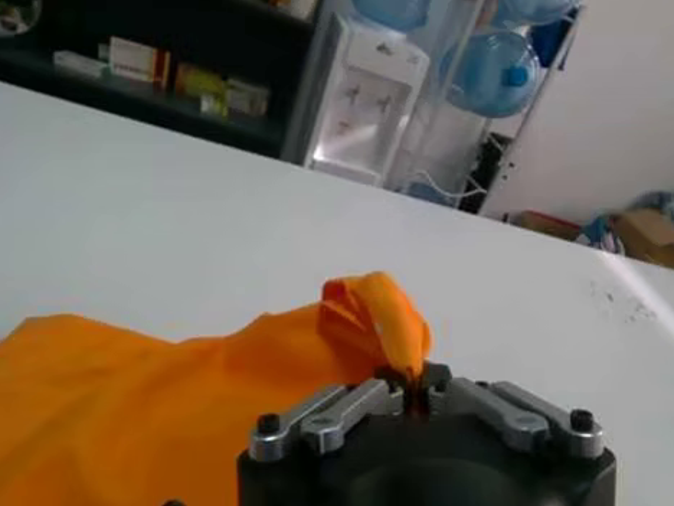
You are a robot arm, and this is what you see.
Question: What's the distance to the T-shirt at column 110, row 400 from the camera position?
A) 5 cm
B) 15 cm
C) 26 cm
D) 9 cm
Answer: C)

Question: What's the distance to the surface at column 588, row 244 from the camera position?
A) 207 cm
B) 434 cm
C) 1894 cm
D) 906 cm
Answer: A)

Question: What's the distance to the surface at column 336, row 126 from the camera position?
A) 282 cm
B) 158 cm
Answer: B)

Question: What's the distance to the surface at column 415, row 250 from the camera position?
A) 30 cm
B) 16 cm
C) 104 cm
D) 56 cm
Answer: D)

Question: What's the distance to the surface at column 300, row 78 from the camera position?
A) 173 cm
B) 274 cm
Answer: A)

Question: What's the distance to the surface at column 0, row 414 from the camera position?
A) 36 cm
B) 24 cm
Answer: B)

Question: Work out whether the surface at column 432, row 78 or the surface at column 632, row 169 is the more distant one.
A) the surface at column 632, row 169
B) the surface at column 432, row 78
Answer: A)

